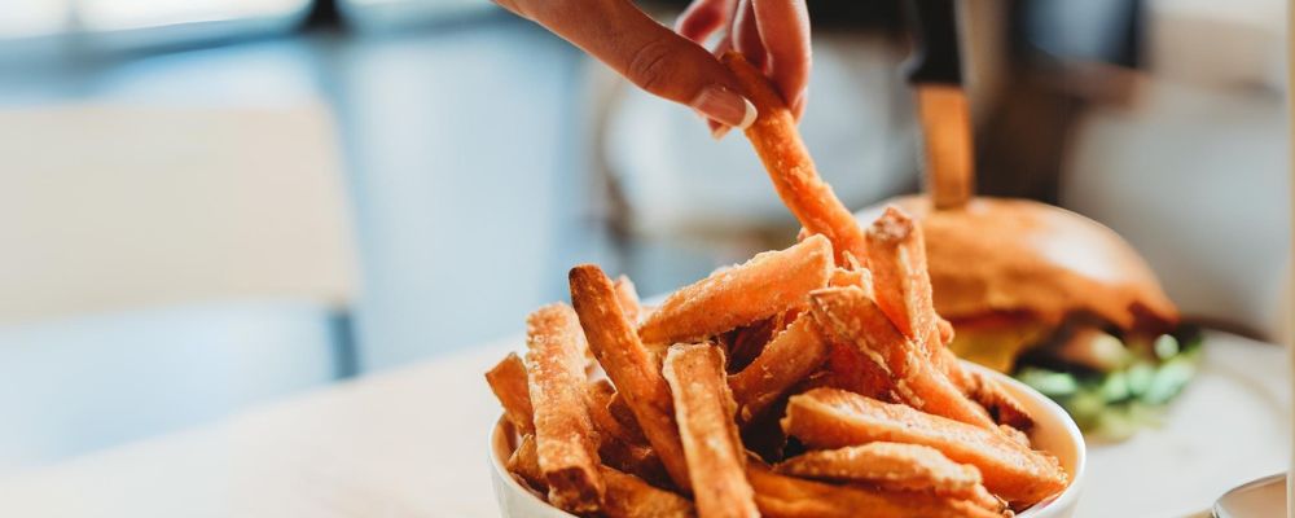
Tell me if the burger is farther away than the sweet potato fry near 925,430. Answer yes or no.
Yes.

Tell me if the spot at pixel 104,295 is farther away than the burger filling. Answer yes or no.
Yes.

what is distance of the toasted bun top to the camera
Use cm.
About 58.0 cm.

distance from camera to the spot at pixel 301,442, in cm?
About 55.9 cm.

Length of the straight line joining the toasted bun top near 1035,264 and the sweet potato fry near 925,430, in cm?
About 18.7 cm.

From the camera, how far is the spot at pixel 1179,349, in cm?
About 58.6 cm.

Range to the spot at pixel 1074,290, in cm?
About 57.9 cm.

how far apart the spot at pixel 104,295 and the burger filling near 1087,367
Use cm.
About 36.7 cm.

